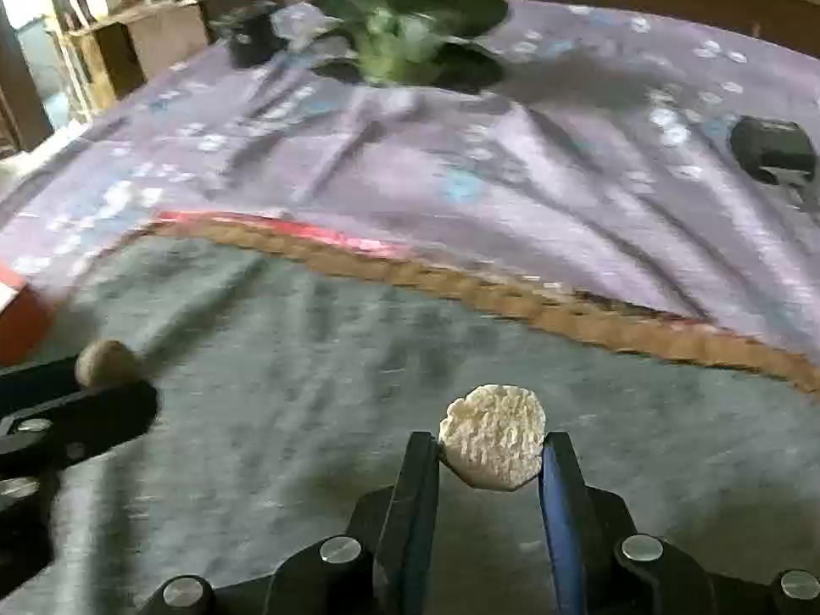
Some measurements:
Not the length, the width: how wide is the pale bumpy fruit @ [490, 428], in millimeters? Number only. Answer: 24
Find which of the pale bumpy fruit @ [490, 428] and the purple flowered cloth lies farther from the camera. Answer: purple flowered cloth
